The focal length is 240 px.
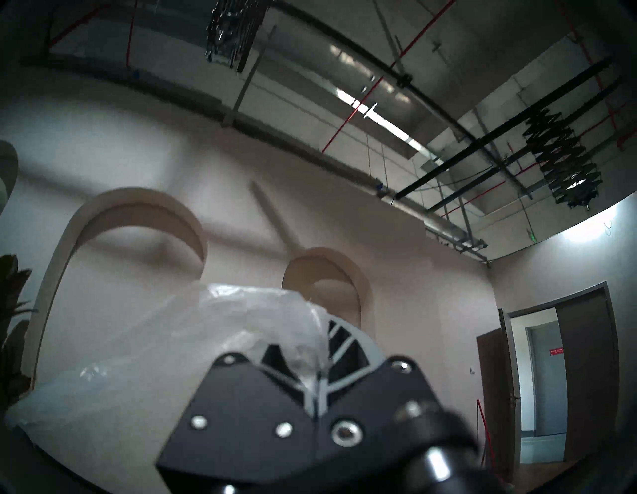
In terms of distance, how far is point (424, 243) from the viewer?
2593 millimetres

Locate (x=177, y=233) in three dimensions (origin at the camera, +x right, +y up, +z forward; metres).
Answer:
(-0.917, 0.089, 1.552)

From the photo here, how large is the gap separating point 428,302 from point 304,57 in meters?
3.775

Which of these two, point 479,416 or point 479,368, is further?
point 479,368

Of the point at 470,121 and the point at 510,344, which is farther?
the point at 470,121

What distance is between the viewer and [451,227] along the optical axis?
3.213 meters

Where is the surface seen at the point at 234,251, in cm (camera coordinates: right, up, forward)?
(-50.4, -2.9, 150.6)

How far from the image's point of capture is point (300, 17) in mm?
1112

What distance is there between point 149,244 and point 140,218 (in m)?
0.194

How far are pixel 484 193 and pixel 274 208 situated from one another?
5191 mm

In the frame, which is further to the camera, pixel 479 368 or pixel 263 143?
pixel 479 368

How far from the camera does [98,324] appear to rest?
113.0 cm

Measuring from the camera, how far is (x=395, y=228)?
2429 mm

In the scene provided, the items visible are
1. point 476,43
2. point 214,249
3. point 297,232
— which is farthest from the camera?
point 476,43

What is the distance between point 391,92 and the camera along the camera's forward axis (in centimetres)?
381.1

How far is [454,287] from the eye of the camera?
9.327 feet

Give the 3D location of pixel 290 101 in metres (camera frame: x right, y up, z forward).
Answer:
(-0.377, 2.218, 3.528)

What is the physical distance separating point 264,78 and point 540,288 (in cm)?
480.2

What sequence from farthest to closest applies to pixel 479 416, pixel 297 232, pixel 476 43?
pixel 476 43 → pixel 479 416 → pixel 297 232

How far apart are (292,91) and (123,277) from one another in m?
3.389

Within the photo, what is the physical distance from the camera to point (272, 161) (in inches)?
77.52

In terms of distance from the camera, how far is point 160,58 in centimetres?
276.0

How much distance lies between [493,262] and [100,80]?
514.8cm
